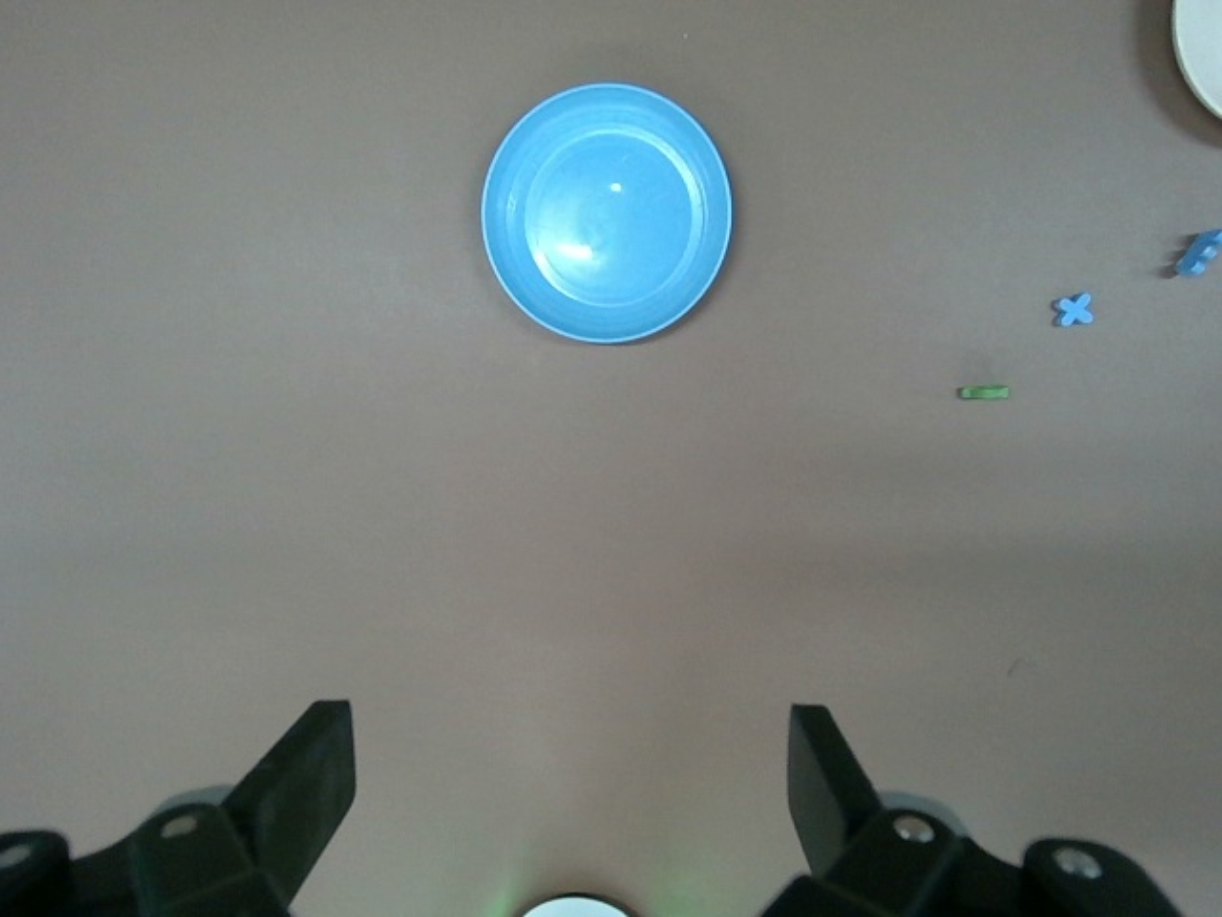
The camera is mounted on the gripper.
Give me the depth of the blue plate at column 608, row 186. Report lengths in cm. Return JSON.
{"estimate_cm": 60.2}
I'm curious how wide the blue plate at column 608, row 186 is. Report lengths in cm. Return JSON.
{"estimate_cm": 19.8}
